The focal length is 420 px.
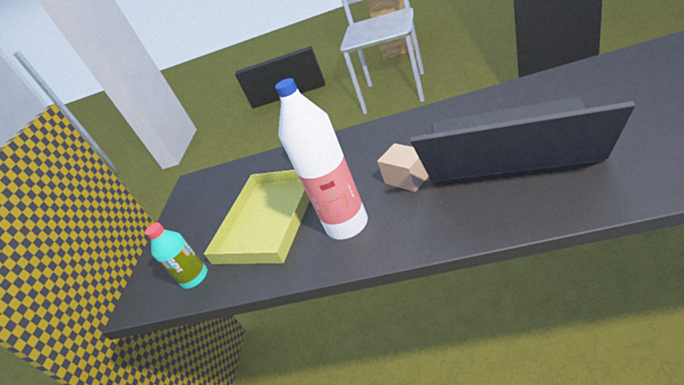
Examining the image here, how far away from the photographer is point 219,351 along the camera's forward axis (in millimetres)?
1522

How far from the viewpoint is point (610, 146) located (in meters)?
0.684

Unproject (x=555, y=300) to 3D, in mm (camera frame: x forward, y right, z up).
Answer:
(1412, 717, -363)

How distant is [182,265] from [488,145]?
1.962 feet

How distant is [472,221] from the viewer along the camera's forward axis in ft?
2.396

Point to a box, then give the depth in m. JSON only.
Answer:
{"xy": [402, 167], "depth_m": 0.809}

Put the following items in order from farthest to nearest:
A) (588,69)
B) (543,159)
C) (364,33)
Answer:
(364,33), (588,69), (543,159)

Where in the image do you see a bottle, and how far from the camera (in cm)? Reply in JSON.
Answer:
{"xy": [176, 256], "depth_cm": 78.6}

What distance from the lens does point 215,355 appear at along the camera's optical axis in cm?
149.1

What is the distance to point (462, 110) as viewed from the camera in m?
0.998

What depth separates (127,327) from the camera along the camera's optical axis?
0.808 m

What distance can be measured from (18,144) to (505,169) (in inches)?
41.85

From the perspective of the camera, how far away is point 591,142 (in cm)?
67.0

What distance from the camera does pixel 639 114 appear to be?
2.618 ft

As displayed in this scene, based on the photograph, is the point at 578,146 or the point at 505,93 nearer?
the point at 578,146

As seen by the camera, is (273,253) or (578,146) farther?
(273,253)

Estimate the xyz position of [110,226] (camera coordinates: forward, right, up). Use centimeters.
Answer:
(116.1, -64.7, -9.6)

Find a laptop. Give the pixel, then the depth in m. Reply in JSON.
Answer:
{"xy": [521, 139], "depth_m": 0.660}

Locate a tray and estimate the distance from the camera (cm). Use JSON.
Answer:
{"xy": [261, 221], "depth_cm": 92.0}

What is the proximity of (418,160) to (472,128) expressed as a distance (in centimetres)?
18.8

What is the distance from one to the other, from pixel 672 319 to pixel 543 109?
87.2 cm
